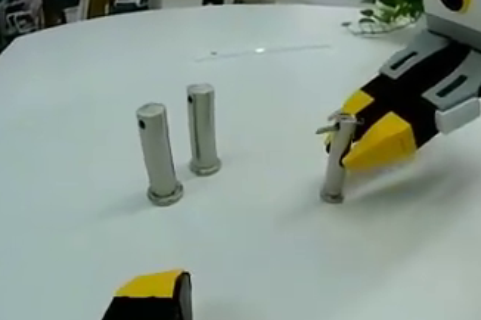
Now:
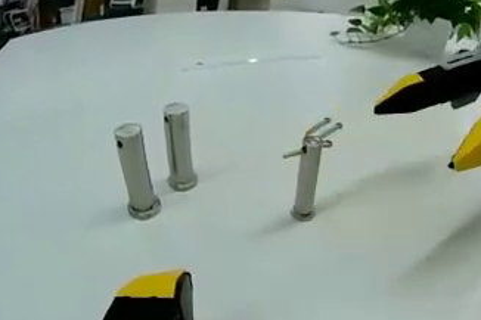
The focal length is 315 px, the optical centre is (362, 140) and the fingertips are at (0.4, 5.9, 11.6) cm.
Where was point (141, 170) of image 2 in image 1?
[164, 153]
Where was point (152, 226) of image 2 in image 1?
[174, 212]
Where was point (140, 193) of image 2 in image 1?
[162, 178]
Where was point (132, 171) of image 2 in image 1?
[153, 154]
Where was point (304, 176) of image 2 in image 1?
[335, 156]
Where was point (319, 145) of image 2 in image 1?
[352, 122]
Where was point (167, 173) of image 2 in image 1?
[189, 157]
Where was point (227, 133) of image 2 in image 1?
[248, 118]
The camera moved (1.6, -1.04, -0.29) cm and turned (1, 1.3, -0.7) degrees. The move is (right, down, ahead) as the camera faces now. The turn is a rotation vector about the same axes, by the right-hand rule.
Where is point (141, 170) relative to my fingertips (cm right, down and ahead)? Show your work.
Same point in image 1: (164, 153)
Lens distortion: too large to triangulate
Depth ≈ 16.8 cm
Right of the camera ≈ -14.4 cm
Down from the camera ≈ 1.9 cm
From the fingertips = (right, down, depth) - fingertips = (-14.4, 1.9, 16.8) - (0.4, 5.9, 11.6) = (-14.8, -4.0, 5.2) cm
Is that point where the fingertips would close? no
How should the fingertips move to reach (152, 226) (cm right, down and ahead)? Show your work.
Same point in image 1: (174, 212)
Lens distortion: too large to triangulate
Depth ≈ 17.4 cm
Right of the camera ≈ -14.3 cm
Down from the camera ≈ 5.9 cm
From the fingertips = (right, down, depth) - fingertips = (-14.3, 5.9, 17.4) - (0.4, 5.9, 11.6) = (-14.7, 0.0, 5.8) cm
Is that point where the fingertips would close? no
